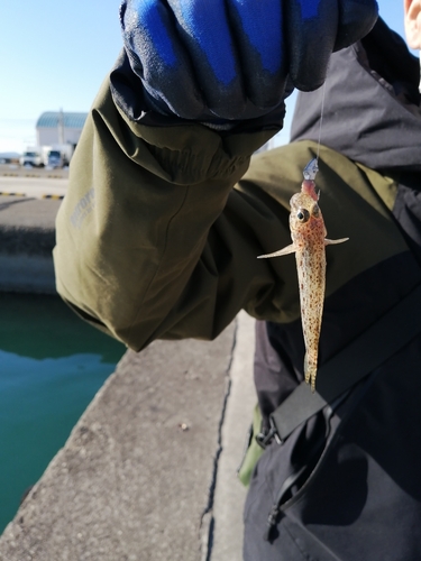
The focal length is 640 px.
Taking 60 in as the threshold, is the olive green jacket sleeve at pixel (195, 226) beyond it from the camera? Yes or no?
No.
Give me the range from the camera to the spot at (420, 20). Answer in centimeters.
80.6
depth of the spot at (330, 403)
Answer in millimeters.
818
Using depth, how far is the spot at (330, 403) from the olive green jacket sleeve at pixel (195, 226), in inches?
11.9
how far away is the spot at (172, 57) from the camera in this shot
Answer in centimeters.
57.1
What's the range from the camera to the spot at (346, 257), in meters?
0.821
